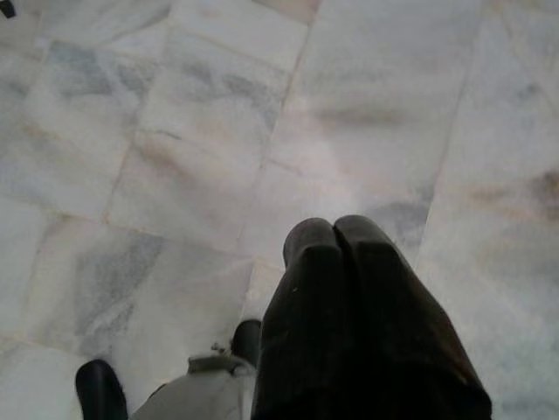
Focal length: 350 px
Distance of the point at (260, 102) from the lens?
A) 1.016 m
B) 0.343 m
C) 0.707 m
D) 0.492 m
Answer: C
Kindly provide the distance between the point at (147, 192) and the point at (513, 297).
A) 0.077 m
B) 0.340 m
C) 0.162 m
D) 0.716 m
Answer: D
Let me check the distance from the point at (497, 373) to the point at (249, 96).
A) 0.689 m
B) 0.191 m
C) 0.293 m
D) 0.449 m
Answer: A
